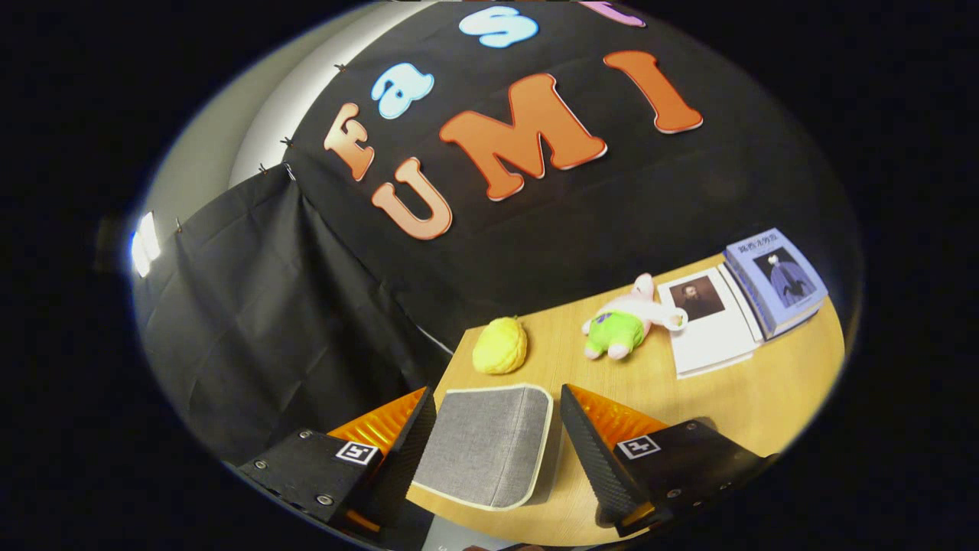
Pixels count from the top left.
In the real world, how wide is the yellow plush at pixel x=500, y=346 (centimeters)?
~13.7 centimeters
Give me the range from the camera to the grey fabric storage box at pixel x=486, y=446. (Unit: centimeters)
~30.2 centimeters
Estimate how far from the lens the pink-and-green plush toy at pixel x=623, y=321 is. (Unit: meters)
~0.441 meters
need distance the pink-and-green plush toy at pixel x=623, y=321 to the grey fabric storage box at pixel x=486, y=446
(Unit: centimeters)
~35.6 centimeters
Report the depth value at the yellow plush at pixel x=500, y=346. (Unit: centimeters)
~61.4 centimeters
